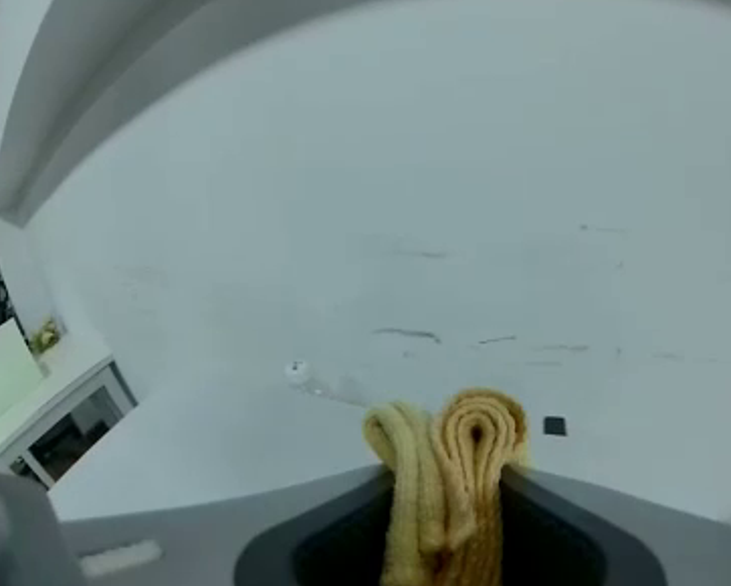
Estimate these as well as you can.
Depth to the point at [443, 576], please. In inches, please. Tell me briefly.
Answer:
Relative to the camera, the point at [443, 576] sits at a depth of 2.5 in.
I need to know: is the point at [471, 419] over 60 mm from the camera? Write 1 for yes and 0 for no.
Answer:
1
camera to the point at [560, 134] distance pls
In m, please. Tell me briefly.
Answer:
From where the picture was taken, the point at [560, 134] is about 0.204 m away.
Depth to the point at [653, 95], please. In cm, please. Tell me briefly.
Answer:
The depth of the point at [653, 95] is 15.1 cm.
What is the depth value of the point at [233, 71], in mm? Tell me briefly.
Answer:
Relative to the camera, the point at [233, 71] sits at a depth of 338 mm.
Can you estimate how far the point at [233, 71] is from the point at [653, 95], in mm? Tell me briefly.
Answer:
Between the point at [653, 95] and the point at [233, 71], the distance is 440 mm.
